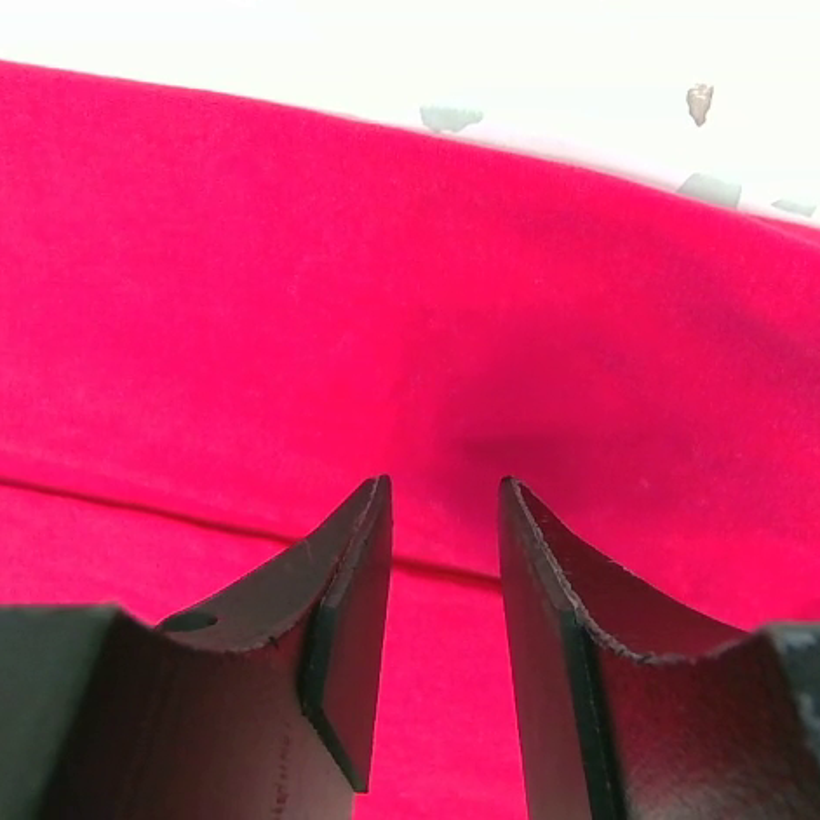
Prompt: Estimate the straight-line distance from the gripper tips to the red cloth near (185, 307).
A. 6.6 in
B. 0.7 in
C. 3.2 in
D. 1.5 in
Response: C

